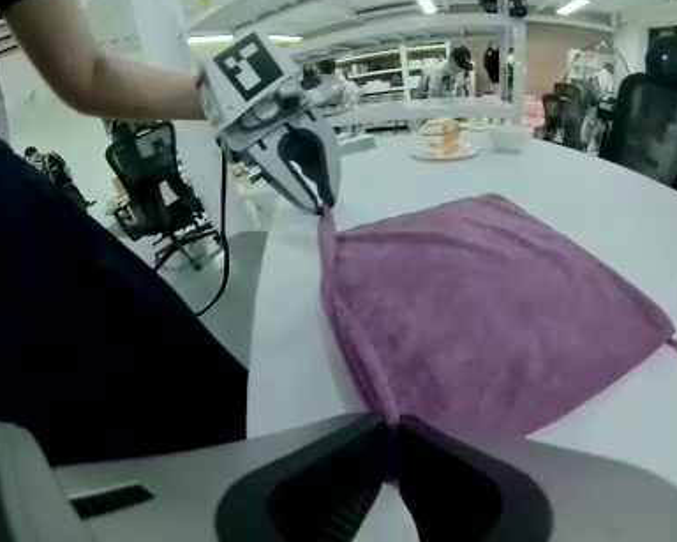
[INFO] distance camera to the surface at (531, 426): 4.3 in
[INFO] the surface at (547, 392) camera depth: 4.7 in
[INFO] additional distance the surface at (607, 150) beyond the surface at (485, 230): 10.6 in
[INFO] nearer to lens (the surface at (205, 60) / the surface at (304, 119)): The surface at (205, 60)
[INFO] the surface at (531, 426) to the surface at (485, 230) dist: 8.3 in
